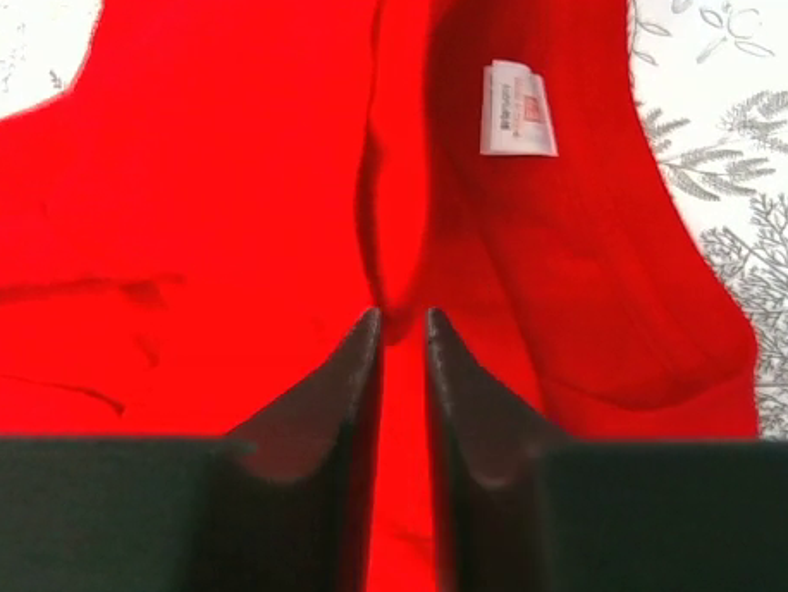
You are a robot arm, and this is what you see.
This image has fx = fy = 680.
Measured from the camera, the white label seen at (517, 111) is 8 in away.
